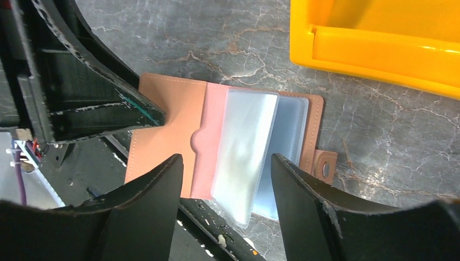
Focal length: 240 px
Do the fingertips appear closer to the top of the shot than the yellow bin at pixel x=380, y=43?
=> no
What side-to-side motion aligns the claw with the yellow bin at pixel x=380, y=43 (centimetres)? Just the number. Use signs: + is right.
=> 8.2
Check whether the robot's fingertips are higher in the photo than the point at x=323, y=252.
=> yes
